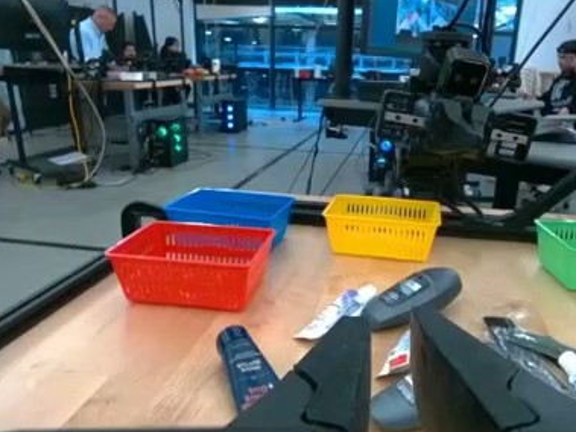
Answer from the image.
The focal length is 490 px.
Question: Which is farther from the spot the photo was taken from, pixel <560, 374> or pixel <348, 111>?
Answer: pixel <348, 111>

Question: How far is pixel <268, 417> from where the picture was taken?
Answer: about 0.061 m

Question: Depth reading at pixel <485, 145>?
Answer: about 0.549 m

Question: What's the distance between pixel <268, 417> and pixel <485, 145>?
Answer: about 0.550 m

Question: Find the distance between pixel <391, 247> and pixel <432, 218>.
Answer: about 0.091 m

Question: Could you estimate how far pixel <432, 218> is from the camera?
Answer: about 0.682 m

